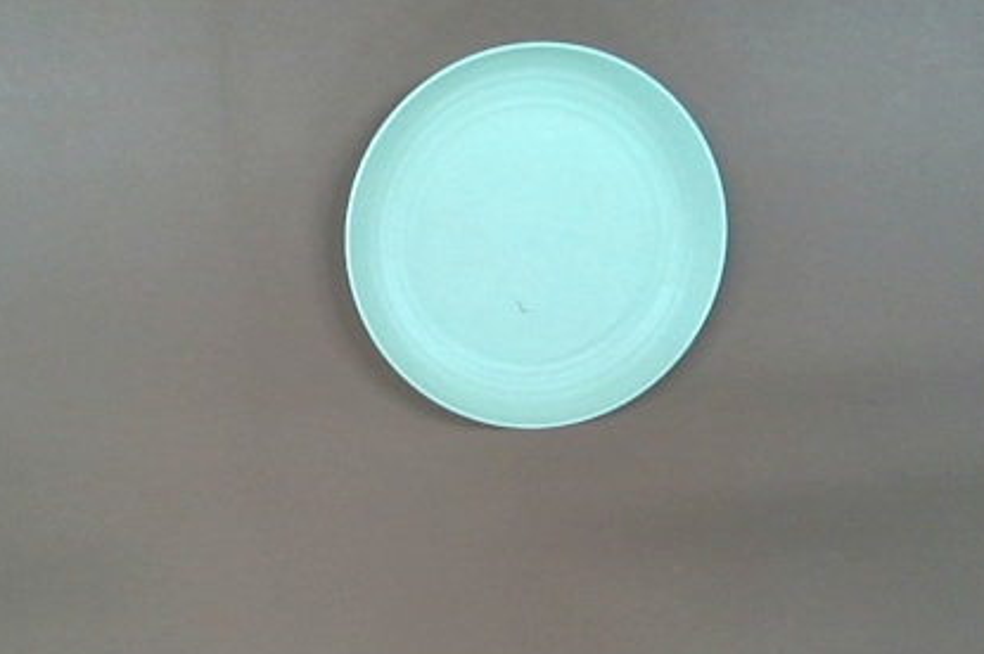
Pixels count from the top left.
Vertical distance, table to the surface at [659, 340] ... 1.6 cm
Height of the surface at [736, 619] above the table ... 0.0 cm
